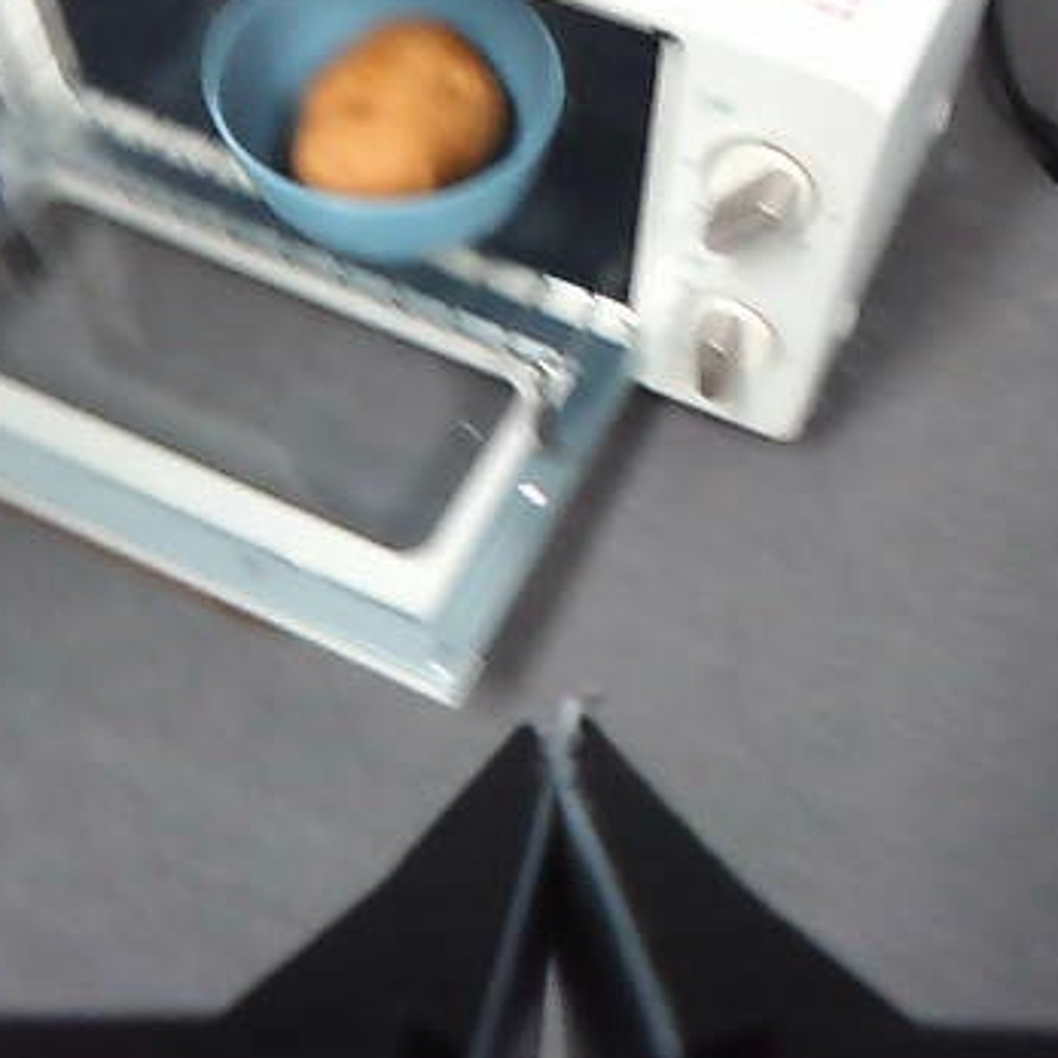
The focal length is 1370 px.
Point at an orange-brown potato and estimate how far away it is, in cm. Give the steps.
Location: (403, 114)
Endpoints: (303, 106), (507, 106)
Span in pixels = 507 - 303 = 204 px
Real span ~ 7.0 cm
Distance from the camera = focal length * real span / span in pixels = 1370 * 7.0 / 204 = 47.0 cm
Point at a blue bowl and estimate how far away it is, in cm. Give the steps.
Location: (315, 4)
Endpoints: (210, 34), (538, 165)
Span in pixels = sqrt((538 - 210)**2 + (165 - 34)**2) = 353 px
Real span ~ 12.2 cm
Distance from the camera = focal length * real span / span in pixels = 1370 * 12.2 / 353 = 47.3 cm
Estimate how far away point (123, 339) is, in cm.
58.3
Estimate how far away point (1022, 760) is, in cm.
50.2
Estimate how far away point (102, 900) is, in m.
0.46
